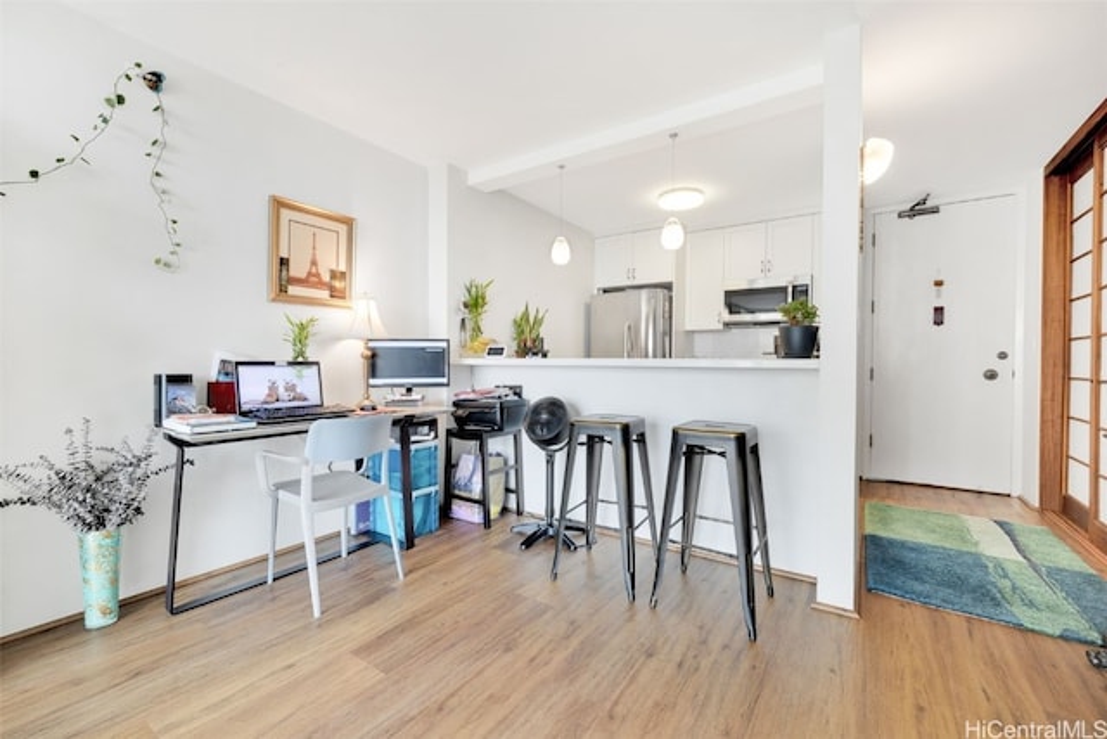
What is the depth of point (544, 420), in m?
2.713
